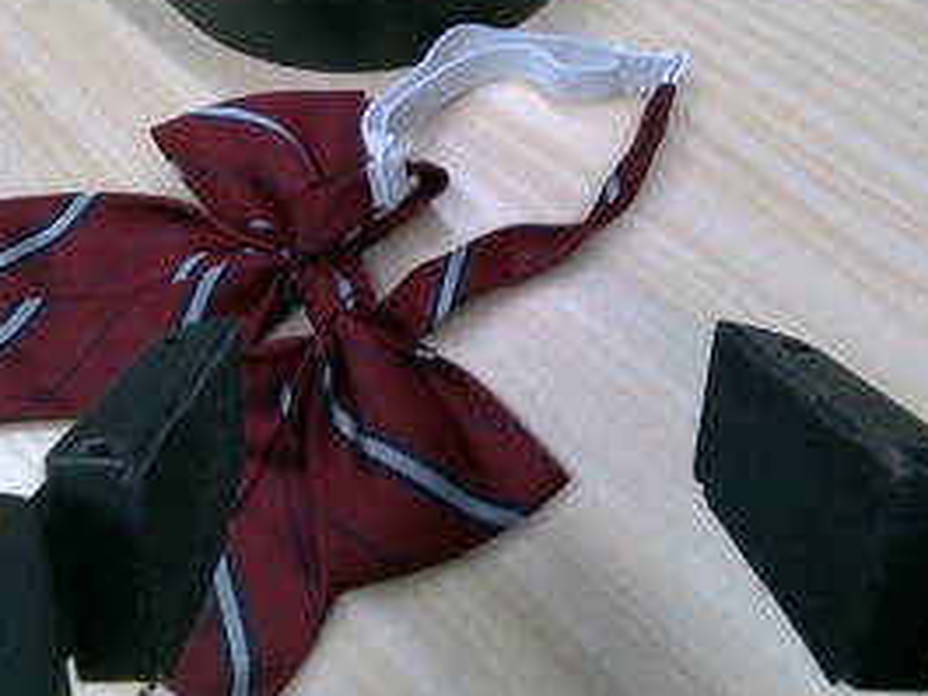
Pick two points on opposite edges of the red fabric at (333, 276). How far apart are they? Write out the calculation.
Actual span ≈ 12.9 cm
Opposite edges: (203, 108), (523, 520)
Apparent span = √((523 − 203)² + (520 − 108)²) = 522 px
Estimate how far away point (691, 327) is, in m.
0.184
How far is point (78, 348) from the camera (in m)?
0.190
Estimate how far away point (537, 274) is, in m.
0.189
